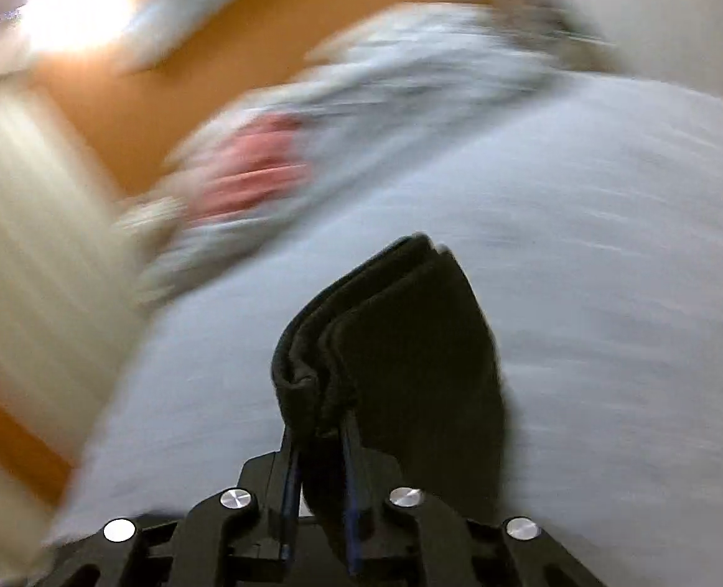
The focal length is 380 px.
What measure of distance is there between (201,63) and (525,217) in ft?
6.417

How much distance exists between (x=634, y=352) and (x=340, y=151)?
1170 mm

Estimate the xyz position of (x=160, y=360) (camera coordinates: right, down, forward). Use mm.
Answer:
(-581, 188, 995)

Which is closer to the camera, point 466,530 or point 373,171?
point 466,530

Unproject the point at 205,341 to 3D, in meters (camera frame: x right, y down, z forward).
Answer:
(-0.389, 0.116, 0.899)

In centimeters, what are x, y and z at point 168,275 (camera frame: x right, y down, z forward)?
(-73.7, -8.2, 134.8)

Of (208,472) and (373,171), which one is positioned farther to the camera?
(373,171)

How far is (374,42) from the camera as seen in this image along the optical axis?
150.3 centimetres

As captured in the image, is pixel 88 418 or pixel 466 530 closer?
pixel 466 530

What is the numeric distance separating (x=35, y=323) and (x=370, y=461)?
1.786m

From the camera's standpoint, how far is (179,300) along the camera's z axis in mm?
1404

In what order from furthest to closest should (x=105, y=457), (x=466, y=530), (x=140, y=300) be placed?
(x=140, y=300) → (x=105, y=457) → (x=466, y=530)

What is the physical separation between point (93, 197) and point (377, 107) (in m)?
1.785

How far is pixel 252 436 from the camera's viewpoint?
48.6 cm

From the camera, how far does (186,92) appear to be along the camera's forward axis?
1.763 metres

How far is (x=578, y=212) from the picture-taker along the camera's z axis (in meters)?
0.476

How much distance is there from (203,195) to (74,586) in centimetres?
196.4

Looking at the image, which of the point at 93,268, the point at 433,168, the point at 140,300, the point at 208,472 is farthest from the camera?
the point at 140,300

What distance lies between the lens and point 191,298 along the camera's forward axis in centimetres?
134.8

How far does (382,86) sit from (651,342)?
4.178 ft

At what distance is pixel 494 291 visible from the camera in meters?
0.455

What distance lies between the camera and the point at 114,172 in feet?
6.516

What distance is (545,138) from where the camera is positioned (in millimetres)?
734
